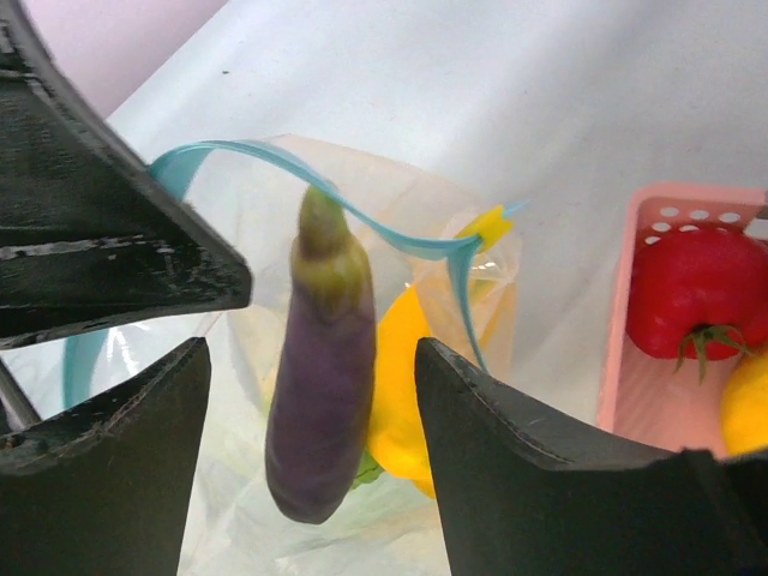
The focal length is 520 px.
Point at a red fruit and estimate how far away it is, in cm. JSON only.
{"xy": [711, 305], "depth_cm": 27.9}
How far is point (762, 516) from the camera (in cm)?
3.9
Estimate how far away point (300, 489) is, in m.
0.219
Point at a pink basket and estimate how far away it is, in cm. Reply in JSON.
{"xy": [658, 407], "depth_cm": 32.0}
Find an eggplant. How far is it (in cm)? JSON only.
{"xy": [322, 402], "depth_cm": 19.7}
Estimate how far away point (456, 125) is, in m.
0.456
